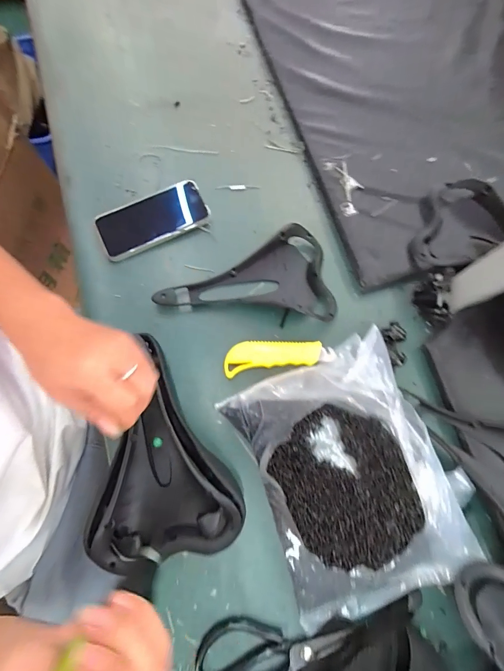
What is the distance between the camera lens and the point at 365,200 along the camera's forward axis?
0.508 m

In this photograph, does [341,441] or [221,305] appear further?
[221,305]

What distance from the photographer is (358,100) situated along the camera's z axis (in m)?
0.567

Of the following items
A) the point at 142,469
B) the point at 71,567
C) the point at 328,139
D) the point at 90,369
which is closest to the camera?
the point at 90,369

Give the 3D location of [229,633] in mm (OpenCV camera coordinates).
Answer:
(-25, 330, 368)

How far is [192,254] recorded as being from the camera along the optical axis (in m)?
0.497

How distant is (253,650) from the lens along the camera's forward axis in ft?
1.197

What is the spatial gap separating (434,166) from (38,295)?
0.591 meters

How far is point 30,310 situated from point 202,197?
1.014 feet

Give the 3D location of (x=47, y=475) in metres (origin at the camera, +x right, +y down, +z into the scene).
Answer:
(-0.246, 0.168, 0.400)

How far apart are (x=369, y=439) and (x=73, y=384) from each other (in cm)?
33.0

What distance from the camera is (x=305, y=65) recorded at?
0.581m

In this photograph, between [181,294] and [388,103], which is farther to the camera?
[388,103]

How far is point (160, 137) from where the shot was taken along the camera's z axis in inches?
21.61

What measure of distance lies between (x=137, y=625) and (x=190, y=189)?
1.639ft

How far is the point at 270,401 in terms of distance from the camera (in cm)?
40.6

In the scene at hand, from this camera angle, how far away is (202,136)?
54.6 centimetres

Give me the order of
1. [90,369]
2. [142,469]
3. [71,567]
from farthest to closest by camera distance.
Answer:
[71,567]
[142,469]
[90,369]

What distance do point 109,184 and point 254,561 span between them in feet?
1.866

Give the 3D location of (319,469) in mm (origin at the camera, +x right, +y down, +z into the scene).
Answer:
(82, 161, 402)

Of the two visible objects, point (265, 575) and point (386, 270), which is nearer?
point (265, 575)

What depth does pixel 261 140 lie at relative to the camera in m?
0.555

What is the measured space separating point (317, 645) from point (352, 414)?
0.830 feet
